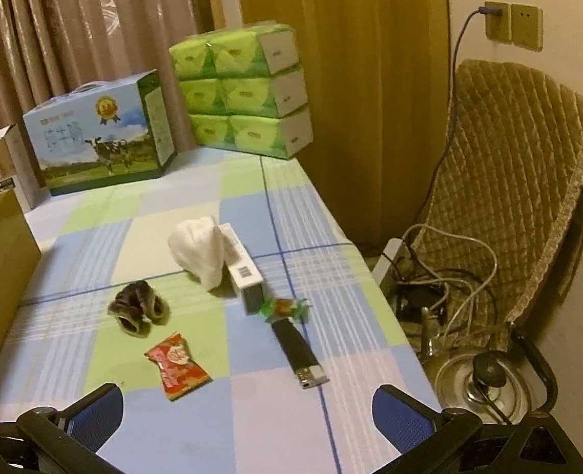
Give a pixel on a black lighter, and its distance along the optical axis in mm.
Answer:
(298, 349), 331 mm

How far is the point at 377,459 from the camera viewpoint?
243 millimetres

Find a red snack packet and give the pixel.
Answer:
(178,364)

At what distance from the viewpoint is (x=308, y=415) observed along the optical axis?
0.28 m

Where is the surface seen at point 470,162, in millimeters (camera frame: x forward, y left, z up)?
(773, -397, 174)

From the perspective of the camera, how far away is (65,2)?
114.1 cm

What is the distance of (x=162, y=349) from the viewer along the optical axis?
0.34 meters

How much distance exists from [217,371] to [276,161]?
1.578 feet

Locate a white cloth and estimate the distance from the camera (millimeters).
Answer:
(201, 249), 388 millimeters

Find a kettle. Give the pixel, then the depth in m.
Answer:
[485,387], 0.421 m

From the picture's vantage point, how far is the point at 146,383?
1.041 ft

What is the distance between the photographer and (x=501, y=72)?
629mm

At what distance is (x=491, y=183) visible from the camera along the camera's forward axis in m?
0.71

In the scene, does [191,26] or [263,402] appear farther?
[191,26]

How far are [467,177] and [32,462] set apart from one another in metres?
0.88

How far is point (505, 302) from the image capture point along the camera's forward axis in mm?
691

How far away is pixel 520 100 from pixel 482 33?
0.810ft

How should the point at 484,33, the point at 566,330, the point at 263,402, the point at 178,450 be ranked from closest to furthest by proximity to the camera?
the point at 178,450, the point at 263,402, the point at 566,330, the point at 484,33

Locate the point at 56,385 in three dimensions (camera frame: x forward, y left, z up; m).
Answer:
(0.313, 0.238, -0.145)

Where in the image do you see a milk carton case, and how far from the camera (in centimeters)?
(101, 134), 65.7 centimeters

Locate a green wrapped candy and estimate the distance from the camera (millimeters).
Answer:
(284, 308), 374 millimeters

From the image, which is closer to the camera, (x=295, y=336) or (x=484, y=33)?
(x=295, y=336)

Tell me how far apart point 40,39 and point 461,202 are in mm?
1599
